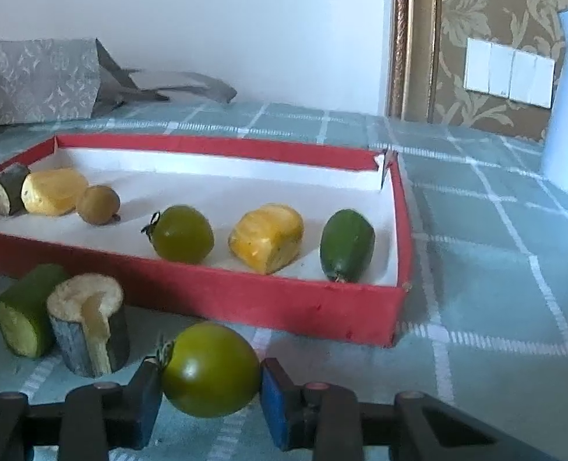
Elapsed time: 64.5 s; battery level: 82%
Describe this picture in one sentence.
A black gripper is around a green tomato on a cloth-covered table, in front of a red-rimmed white tray holding several small fruit- or vegetable-like items.

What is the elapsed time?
The elapsed time is 64.5 s.

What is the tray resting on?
The tray is on a table covered with a blue-green cloth with pale stripes.

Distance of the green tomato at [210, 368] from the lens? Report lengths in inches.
4.6 inches

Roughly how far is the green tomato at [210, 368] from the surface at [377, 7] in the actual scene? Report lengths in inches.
30.7 inches

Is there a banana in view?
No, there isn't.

